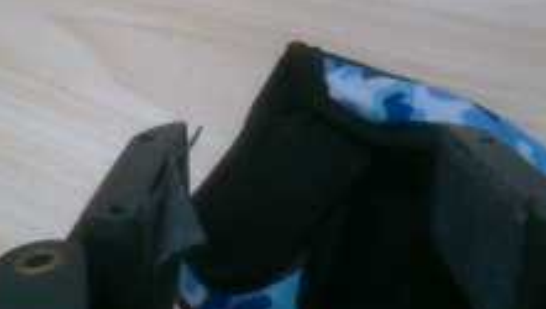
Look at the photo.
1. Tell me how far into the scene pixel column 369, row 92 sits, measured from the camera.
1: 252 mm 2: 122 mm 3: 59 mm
2
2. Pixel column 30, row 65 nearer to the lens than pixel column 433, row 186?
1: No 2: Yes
1
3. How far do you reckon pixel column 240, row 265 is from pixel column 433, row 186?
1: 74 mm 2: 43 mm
2
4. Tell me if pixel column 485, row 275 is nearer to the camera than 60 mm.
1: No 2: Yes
1
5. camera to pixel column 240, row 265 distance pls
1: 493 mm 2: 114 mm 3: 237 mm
2
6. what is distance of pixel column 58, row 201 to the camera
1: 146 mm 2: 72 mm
1
